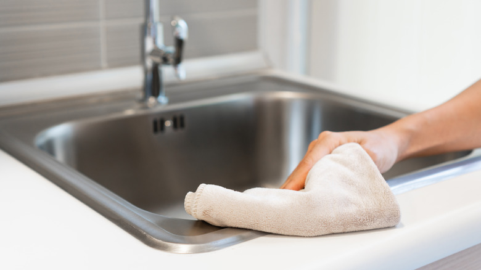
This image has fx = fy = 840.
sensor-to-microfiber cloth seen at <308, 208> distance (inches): 39
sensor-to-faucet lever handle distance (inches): 61
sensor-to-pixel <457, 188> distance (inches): 44
